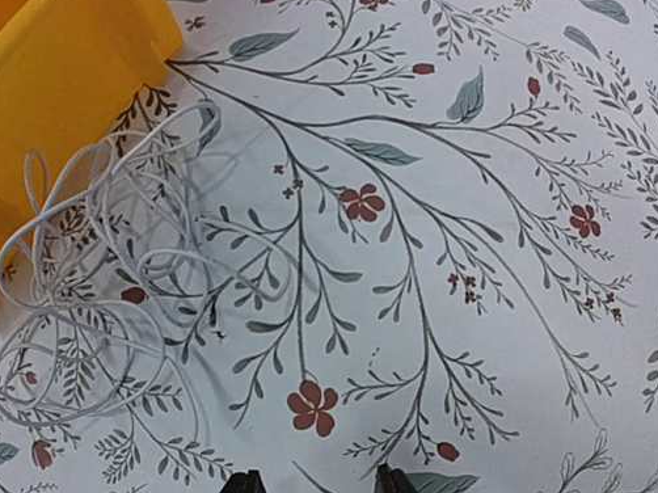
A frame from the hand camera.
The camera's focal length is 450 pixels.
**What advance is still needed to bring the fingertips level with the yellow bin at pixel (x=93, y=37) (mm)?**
96 mm

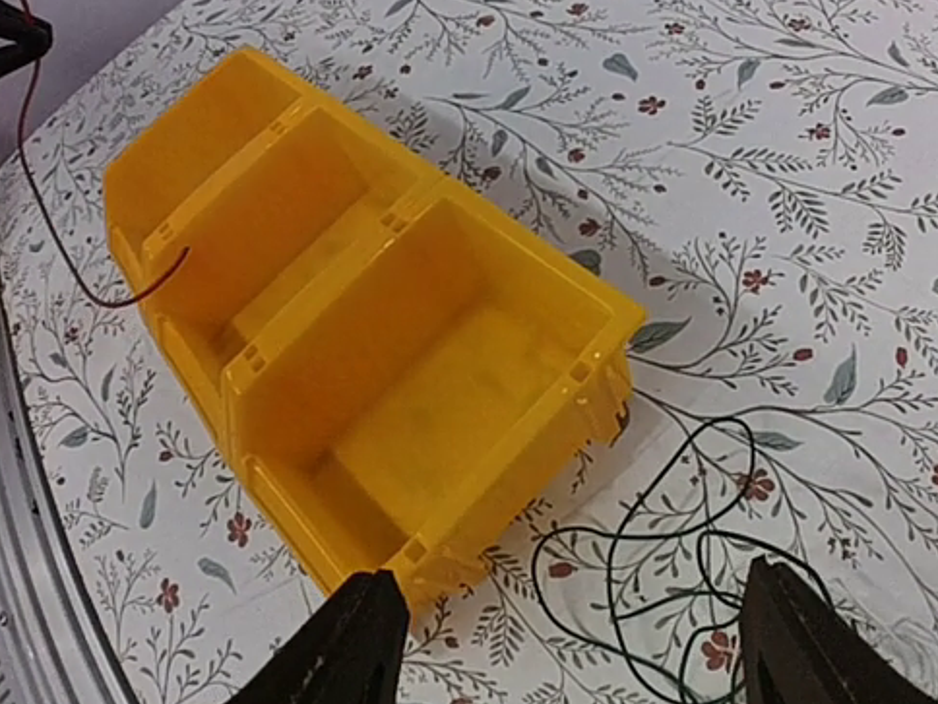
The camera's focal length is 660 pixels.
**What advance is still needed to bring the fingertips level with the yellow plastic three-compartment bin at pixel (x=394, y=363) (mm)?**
210 mm

